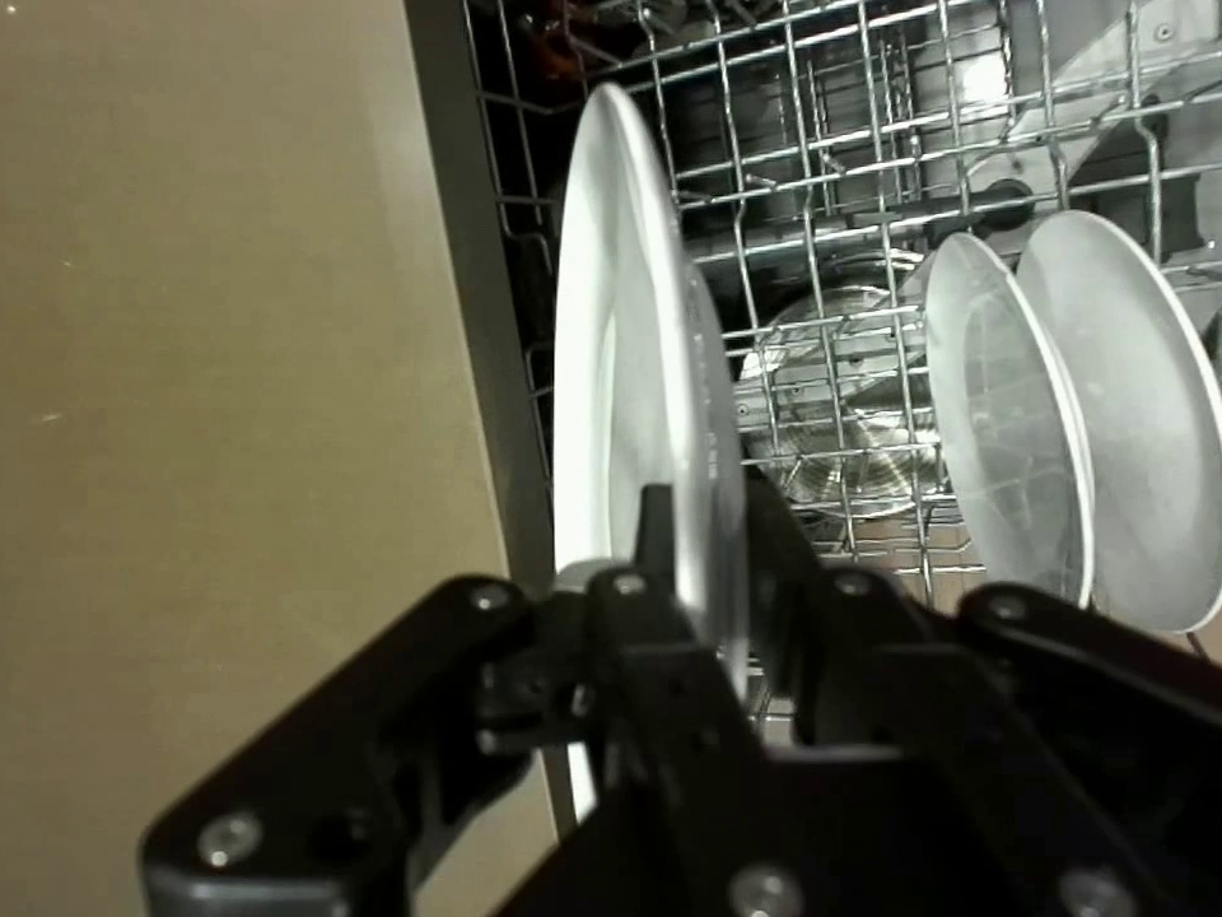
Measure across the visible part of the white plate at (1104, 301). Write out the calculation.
True span: about 18.1 cm
Edges: (1089, 215), (1190, 629)
Span in pixels = sqrt((1190 - 1089)^2 + (629 - 215)^2) = 426 px
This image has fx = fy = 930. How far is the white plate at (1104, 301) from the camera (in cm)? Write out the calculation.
Depth = focal length * true span / span in pixels = 930 * 18.1 / 426 = 39.5 cm
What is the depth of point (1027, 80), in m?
0.526
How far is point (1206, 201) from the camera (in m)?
0.476
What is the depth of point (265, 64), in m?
0.326
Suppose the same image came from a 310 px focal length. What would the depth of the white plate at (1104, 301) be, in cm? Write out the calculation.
Depth = focal length * true span / span in pixels = 310 * 18.1 / 426 = 13.2 cm
